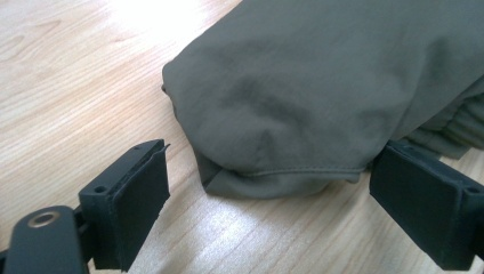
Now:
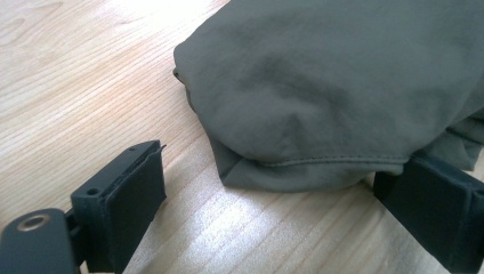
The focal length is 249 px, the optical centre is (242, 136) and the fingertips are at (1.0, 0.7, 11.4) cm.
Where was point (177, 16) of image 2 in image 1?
[168, 34]
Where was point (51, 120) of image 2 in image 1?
[47, 131]
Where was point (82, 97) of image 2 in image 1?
[77, 110]
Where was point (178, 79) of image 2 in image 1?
[166, 94]
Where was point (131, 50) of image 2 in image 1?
[124, 66]
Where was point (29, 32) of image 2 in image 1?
[28, 48]
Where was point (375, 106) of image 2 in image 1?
[332, 124]
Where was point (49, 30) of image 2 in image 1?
[47, 46]
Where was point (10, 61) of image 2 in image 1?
[9, 75]
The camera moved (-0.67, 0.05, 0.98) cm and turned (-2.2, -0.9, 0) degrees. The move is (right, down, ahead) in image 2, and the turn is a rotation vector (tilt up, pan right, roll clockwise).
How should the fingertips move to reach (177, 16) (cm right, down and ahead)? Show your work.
Match in image 1: (168, 34)
Lens distortion: small
Corrected for the turn = (168, 34) rotated by (2.2, 0.9, 0) degrees = (171, 23)
Disparity in y = 23 - 16 = 7 px, too small to triangulate
Depth: about 15.6 cm
Right of the camera = (x - centre x) * depth / focal length = (177 - 242) * 15.6 / 249 = -4.1 cm
Down from the camera = (y - centre y) * depth / focal length = (16 - 136) * 15.6 / 249 = -7.5 cm
Offset = (right, down, depth) - fingertips = (-4.1, -7.5, 15.6) - (1.0, 0.7, 11.4) = (-5.1, -8.2, 4.2) cm
Between the fingers? no
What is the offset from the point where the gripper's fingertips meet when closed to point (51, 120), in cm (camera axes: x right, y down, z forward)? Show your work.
Match in image 1: (47, 131)
Lens distortion: small
Corrected for the turn = (47, 131) rotated by (2.2, 0.9, 0) degrees = (53, 122)
Disparity in x = 53 - 51 = 2 px, too small to triangulate
Depth: about 12.2 cm
Right of the camera = (x - centre x) * depth / focal length = (51 - 242) * 12.2 / 249 = -9.4 cm
Down from the camera = (y - centre y) * depth / focal length = (120 - 136) * 12.2 / 249 = -0.8 cm
Offset = (right, down, depth) - fingertips = (-9.4, -0.8, 12.2) - (1.0, 0.7, 11.4) = (-10.4, -1.5, 0.8) cm
Between the fingers? no
